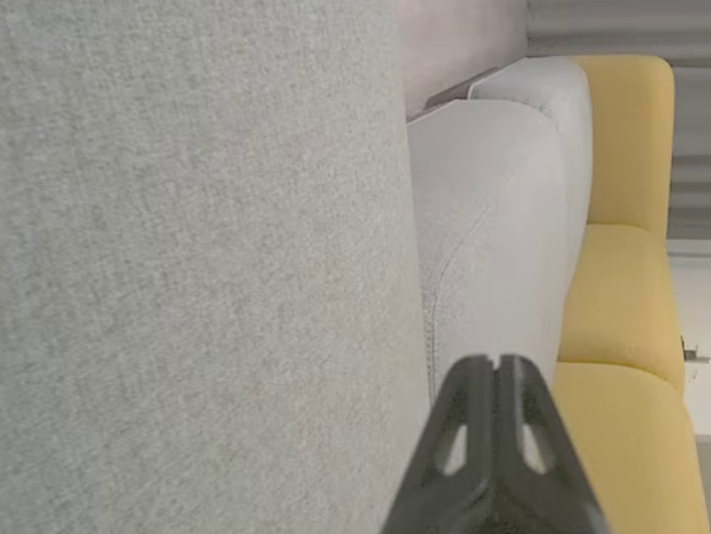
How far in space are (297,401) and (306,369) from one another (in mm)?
13

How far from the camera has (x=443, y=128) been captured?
3.903ft

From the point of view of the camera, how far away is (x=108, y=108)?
0.185 meters

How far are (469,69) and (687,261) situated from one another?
1.651 m

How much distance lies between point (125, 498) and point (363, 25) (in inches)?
8.94

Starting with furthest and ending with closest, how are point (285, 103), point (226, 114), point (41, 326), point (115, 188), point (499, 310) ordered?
1. point (499, 310)
2. point (285, 103)
3. point (226, 114)
4. point (115, 188)
5. point (41, 326)

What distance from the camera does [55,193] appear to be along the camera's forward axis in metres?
0.169

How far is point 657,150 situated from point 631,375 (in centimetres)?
136.7

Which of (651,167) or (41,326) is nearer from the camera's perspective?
(41,326)

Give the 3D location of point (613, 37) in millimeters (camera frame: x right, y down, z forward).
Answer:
(1223, -1102, 3445)

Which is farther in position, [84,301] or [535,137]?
[535,137]

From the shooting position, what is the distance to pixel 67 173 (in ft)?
0.567

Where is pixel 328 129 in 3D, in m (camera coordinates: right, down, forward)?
(-0.009, -0.052, 0.295)

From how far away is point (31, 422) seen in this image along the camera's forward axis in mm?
161

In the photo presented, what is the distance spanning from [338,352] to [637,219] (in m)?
2.696

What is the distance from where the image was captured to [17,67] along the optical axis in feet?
0.529

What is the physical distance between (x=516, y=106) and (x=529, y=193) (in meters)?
0.453

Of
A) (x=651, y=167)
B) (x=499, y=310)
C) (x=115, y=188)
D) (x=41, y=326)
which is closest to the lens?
(x=41, y=326)

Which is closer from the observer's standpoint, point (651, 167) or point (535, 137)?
point (535, 137)

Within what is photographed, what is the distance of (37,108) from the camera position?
0.165 metres

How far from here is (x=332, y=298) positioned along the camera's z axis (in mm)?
295

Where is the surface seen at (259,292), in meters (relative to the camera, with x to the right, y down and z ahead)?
(-0.029, 0.008, 0.244)

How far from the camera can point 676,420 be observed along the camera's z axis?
57.84 inches
